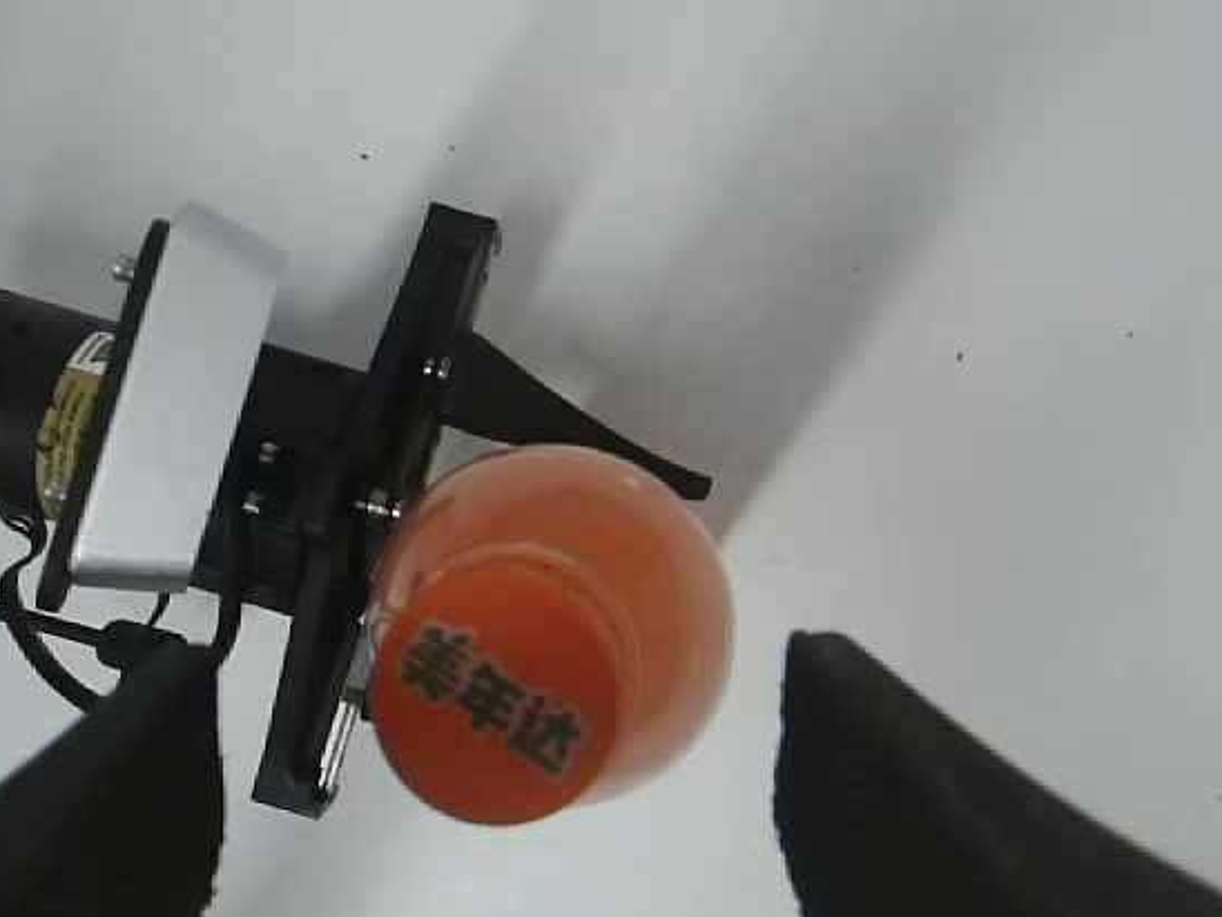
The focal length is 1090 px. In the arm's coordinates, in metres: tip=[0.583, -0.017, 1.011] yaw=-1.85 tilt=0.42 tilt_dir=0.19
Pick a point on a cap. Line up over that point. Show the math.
Cap: at (498, 695)
Where the gripper would land: (503, 724)
Gap right in the image ≈ 0.000 m
Gap up in the image ≈ 0.004 m
Image right, in the arm's axes = (cos(yaw), sin(yaw)) = (cos(-1.85), sin(-1.85)) = (-0.276, -0.961)
Image up, in the arm's axes = (-sin(yaw), cos(yaw)) = (0.961, -0.276)
Move = gap right × image right + gap up × image up = 0.000 × (-0.276, -0.961) + 0.004 × (0.961, -0.276) = (0.004, -0.001) m
Goal = tip + move = (0.583, -0.017) + (0.004, -0.001) = (0.587, -0.018) m
Length of the move = √(0.004² + (-0.001)²) = 0.004 m
Lined up to begin with (within 0.02 m)? 0.004 < 0.02, so yes
